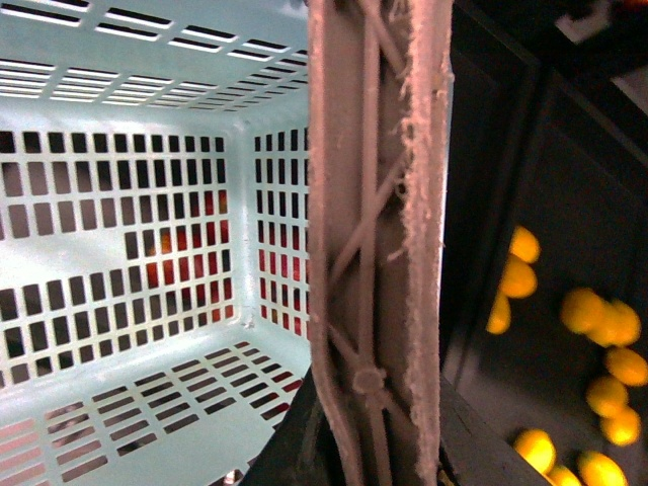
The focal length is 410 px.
How far away does the handle at pixel x=375, y=254 sit from the point where this was shot?
=> Looking through the camera, the handle at pixel x=375, y=254 is about 0.07 m away.
Is pixel x=54, y=84 out past 0.14 m from the camera? Write 1 for yes and 0 for no.
=> 1
Say the depth of pixel x=106, y=69.
=> Pixel x=106, y=69 appears at a camera distance of 0.21 m.
Answer this for the image: pixel x=294, y=167 closer to the camera than pixel x=379, y=389? Write 1 for yes and 0 for no.
=> 0
Which one's nearer, pixel x=84, y=29 or pixel x=231, y=71?
=> Looking at pixel x=84, y=29 and pixel x=231, y=71, what sits nearer the lens is pixel x=84, y=29.
Between the handle at pixel x=375, y=254 and pixel x=84, y=29, what's the distance?
=> The vector from the handle at pixel x=375, y=254 to pixel x=84, y=29 has a length of 0.17 m.
